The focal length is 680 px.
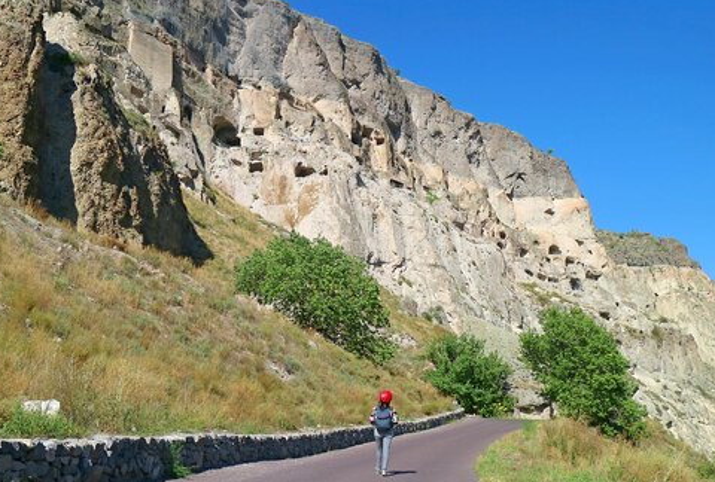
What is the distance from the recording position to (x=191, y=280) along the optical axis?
26.1m

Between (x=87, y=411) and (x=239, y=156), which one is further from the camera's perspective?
(x=239, y=156)

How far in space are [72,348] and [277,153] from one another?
55.8 metres

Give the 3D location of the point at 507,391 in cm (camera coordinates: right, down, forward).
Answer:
(1116, 1125, 5148)

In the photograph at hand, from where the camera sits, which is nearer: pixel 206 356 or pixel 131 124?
pixel 206 356

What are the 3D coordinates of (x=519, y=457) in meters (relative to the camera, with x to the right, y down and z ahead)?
(4.31, 5.77, 18.49)

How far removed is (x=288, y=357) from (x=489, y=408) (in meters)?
26.7

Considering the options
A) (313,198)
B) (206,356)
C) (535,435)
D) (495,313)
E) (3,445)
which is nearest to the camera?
(3,445)

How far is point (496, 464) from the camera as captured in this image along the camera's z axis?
54.0ft

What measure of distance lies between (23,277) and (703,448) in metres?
68.8

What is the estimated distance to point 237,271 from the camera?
38.2m

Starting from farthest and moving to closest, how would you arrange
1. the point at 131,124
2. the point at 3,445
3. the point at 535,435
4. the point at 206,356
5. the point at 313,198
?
1. the point at 313,198
2. the point at 131,124
3. the point at 535,435
4. the point at 206,356
5. the point at 3,445

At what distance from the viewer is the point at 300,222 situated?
211 feet

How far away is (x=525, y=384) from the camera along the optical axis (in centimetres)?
5723

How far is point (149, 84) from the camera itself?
182 feet

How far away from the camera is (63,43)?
3884 cm

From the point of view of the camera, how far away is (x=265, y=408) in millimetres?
16471

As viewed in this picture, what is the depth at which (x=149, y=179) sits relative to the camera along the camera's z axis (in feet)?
115

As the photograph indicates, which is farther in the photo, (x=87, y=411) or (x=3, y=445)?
(x=87, y=411)

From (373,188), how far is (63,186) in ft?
152

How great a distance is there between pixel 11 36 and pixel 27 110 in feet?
11.3

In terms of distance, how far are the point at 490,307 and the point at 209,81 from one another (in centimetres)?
4001

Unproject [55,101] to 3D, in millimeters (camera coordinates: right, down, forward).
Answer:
(-13252, -6119, 29564)
